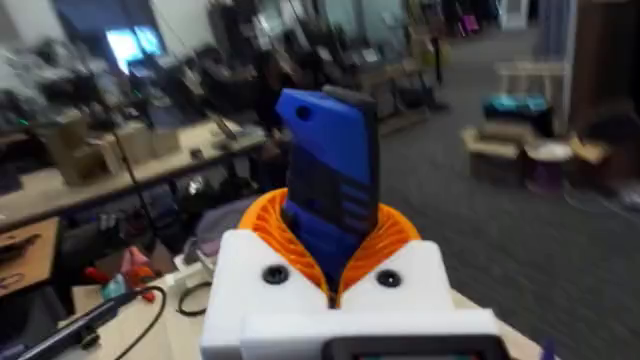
What depth would a depth sensor at the camera report for point x=395, y=44? No need to be exact.
18ft
Give me the range from the camera to point x=250, y=20. No need to be exact.
18ft
How far is point x=231, y=175 from me, looking through this camera? No need to be exact.
9ft
Estimate the true distance between point x=250, y=20 and point x=395, y=44. No need to be exact.
7ft
I'd like the distance from the camera to point x=460, y=137. No need to be exact.
14ft
From where the camera is, is point x=109, y=235 the more distant one compared to point x=313, y=181? Yes or no?
yes
What depth would a depth sensor at the camera report for point x=73, y=221? No need to be exact.
8ft
